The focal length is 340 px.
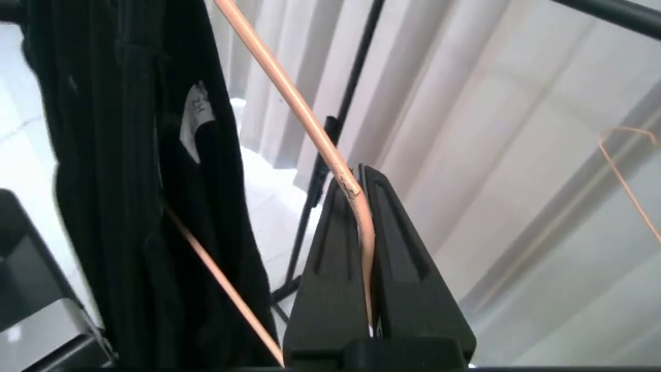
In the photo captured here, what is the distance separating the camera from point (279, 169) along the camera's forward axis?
5.384ft

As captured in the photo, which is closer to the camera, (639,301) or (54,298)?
(54,298)

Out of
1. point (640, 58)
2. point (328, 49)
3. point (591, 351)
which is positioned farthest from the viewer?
point (328, 49)

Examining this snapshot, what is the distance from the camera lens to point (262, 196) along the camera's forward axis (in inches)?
59.68

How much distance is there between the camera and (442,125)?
1066 millimetres

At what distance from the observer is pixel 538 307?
3.155 ft

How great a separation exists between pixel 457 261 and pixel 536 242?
10.56 inches

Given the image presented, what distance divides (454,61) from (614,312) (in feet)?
2.537

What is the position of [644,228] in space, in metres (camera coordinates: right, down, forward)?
(0.710, 0.100, 0.746)

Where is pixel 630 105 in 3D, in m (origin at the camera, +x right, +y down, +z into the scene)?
(0.646, -0.168, 0.712)

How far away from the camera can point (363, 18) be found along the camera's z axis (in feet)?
3.581

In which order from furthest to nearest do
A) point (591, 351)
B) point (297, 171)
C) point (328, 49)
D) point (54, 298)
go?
1. point (297, 171)
2. point (328, 49)
3. point (591, 351)
4. point (54, 298)

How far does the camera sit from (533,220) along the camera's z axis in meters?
0.919

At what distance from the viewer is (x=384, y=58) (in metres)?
1.078

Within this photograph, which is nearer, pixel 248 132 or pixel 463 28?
pixel 463 28

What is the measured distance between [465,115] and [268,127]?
92.8cm

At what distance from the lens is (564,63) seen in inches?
30.47

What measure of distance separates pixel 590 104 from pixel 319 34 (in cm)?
87.3

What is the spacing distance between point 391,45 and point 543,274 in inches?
31.69

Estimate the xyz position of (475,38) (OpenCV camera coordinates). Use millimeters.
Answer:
(399, -396, 908)

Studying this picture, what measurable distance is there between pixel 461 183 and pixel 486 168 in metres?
0.097

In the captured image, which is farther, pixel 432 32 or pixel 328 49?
pixel 328 49

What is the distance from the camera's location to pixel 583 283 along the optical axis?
0.864 metres
